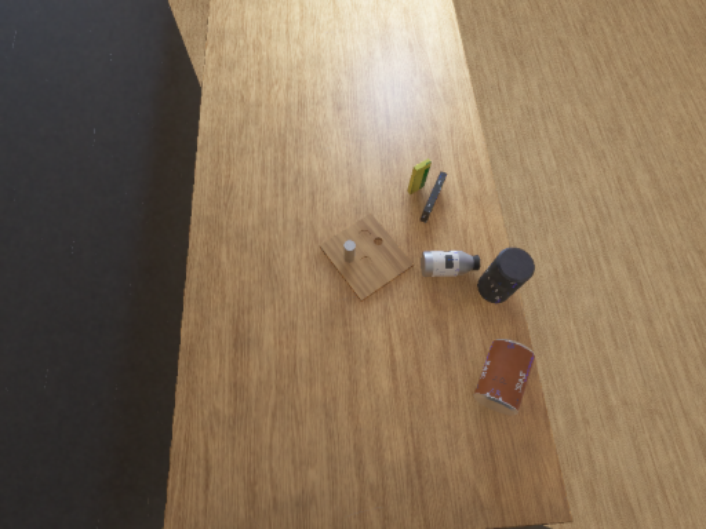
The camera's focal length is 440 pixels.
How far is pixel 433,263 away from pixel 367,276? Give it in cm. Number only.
12.9

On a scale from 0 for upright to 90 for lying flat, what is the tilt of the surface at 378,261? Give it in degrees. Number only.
89

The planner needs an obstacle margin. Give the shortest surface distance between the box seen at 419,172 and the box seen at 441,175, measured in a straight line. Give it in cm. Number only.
2.1

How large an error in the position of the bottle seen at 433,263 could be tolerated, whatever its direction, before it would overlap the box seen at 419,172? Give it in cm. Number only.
14.7

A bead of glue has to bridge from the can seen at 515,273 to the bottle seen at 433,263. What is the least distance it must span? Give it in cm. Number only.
1.0

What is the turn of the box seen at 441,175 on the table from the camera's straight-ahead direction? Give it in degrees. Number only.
21

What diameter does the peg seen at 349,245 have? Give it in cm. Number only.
2.1

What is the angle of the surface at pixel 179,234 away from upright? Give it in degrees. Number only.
0

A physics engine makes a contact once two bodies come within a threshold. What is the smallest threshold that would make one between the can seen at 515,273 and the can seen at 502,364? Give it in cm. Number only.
8.0

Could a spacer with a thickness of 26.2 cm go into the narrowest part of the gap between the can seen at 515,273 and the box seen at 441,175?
No

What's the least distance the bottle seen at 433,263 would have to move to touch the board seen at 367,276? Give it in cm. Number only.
1.4

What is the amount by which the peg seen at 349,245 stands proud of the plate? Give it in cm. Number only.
5.7

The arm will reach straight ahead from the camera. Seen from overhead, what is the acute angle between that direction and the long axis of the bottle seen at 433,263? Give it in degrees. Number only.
84

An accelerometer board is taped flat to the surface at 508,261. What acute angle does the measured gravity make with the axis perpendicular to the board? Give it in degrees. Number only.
1

